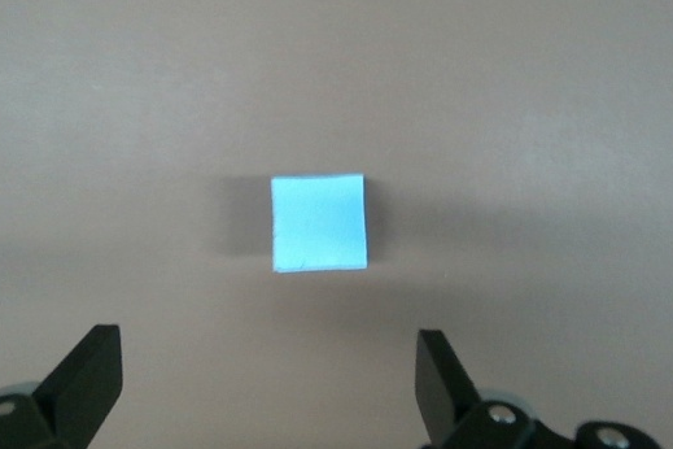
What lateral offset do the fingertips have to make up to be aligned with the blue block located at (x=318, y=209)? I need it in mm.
right by 21 mm
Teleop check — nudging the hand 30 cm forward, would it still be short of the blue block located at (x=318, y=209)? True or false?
false
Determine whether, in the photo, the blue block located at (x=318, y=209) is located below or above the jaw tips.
above
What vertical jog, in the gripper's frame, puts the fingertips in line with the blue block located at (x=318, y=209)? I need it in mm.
up by 25 mm
